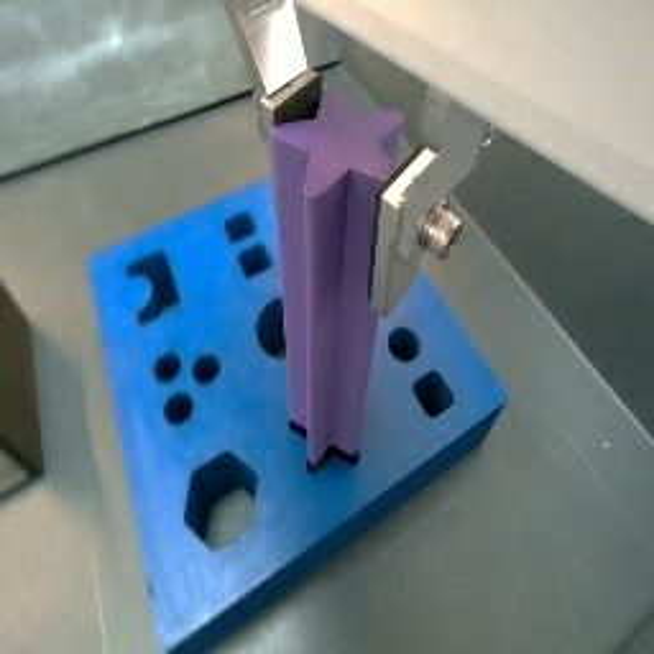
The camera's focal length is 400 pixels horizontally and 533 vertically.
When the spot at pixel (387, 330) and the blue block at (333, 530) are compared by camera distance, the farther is the spot at pixel (387, 330).
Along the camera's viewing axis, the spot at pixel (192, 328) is 11 inches out.
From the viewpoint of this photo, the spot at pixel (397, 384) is 10 inches away.
